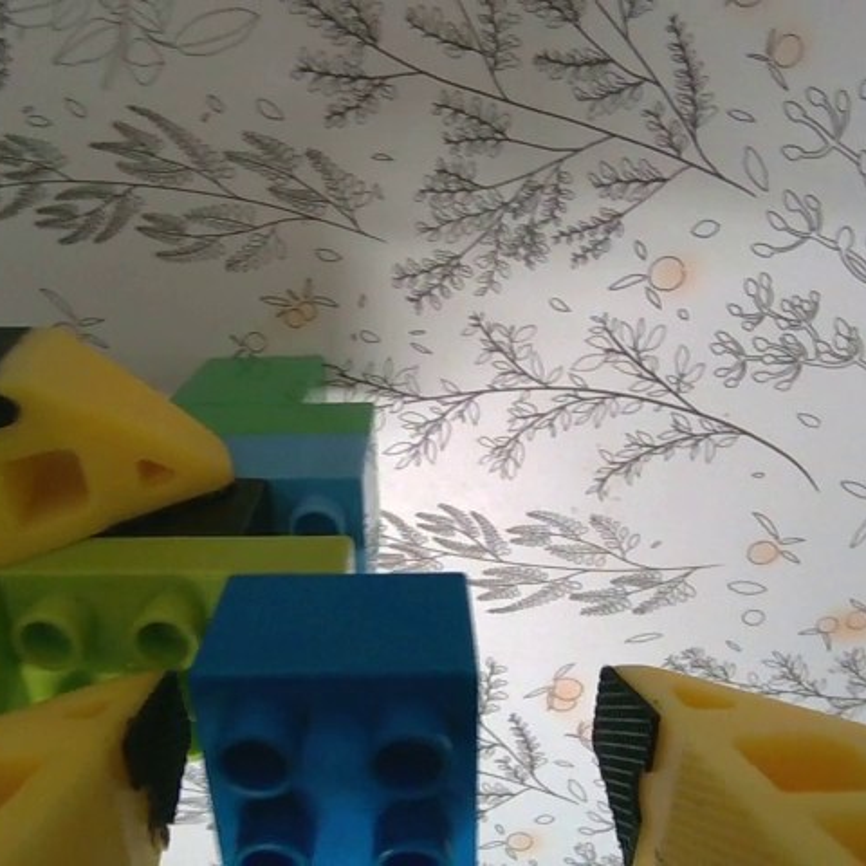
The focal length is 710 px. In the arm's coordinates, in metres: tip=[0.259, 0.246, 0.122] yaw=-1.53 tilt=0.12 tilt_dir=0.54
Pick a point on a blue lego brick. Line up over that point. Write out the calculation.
Blue lego brick: at (336, 686)
Going straight down, the gripper lands at: (393, 700)
Offset right in the image ≈ -0.005 m
Offset up in the image ≈ 0.014 m
Image right, in the arm's axes = (cos(yaw), sin(yaw)) = (cos(-1.53), sin(-1.53)) = (0.041, -0.999)
Image up, in the arm's axes = (-sin(yaw), cos(yaw)) = (0.999, 0.041)
Move = offset right · image right + offset up · image up = -0.005 · (0.041, -0.999) + 0.014 · (0.999, 0.041) = (0.014, 0.006) m
New position = tip + move = (0.259, 0.246) + (0.014, 0.006) = (0.273, 0.252) m
Length of the move = √(0.014² + 0.006²) = 0.015 m
Already lined up (within 0.02 m)? 0.015 < 0.02, so yes
